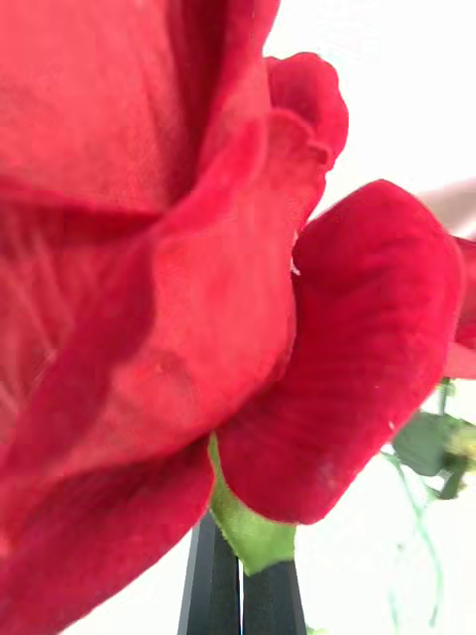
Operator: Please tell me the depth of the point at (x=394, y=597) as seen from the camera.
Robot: Approximately 28.5 centimeters.
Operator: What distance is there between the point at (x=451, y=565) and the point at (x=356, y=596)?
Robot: Approximately 7.7 centimeters.
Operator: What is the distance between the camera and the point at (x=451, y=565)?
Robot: Approximately 29.0 centimeters.
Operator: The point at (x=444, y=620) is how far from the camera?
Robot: Approximately 29.5 centimeters.
